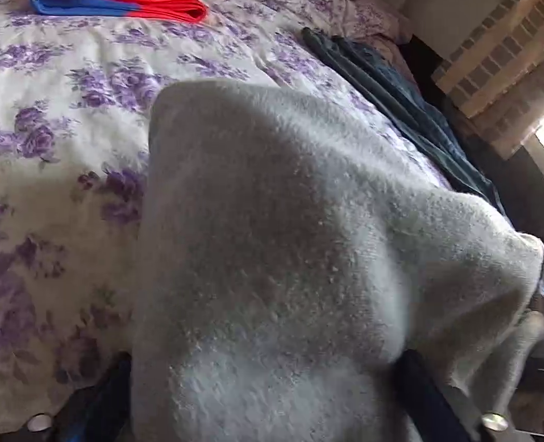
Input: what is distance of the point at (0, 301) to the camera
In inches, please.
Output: 3.2 inches
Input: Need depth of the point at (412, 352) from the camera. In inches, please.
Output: 3.8 inches
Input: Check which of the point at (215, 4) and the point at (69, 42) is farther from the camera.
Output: the point at (215, 4)
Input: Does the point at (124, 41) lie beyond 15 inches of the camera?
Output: nope
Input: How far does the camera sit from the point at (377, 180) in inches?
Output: 3.9 inches
